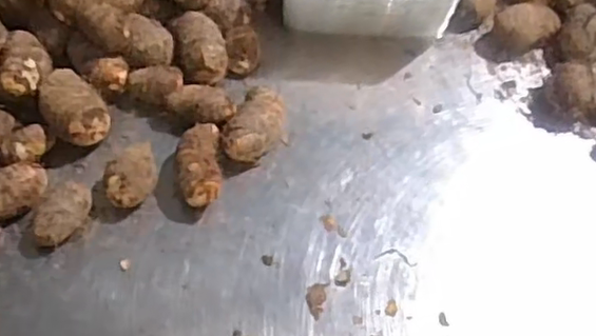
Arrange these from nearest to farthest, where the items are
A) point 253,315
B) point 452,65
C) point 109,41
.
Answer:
point 253,315 → point 109,41 → point 452,65

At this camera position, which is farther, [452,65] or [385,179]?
[452,65]

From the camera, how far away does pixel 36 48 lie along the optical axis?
65.8 cm

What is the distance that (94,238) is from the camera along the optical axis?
598 mm

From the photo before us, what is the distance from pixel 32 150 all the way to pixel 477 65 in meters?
0.45

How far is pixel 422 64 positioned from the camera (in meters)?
0.72

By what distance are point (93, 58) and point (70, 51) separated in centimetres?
3.3

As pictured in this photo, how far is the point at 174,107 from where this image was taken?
65.0 centimetres

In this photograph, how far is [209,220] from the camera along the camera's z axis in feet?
2.01

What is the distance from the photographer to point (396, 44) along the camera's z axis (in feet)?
2.46

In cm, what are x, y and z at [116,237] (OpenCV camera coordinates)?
(-16.3, 6.2, 60.0)

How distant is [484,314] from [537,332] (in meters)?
0.04

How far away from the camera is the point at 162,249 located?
59.4 centimetres

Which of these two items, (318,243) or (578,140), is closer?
(318,243)

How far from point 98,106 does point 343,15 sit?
0.26 m

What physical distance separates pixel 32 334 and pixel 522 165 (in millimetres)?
467

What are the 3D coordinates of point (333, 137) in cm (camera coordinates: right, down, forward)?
(3.4, -3.0, 66.7)

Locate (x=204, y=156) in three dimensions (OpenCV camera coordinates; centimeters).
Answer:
(-8.3, -1.0, 59.9)

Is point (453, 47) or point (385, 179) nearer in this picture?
point (385, 179)

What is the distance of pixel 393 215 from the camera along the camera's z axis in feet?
2.05

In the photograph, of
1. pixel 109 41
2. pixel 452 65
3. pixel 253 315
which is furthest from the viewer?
pixel 452 65

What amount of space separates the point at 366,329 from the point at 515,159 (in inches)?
8.95

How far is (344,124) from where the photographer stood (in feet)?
2.22
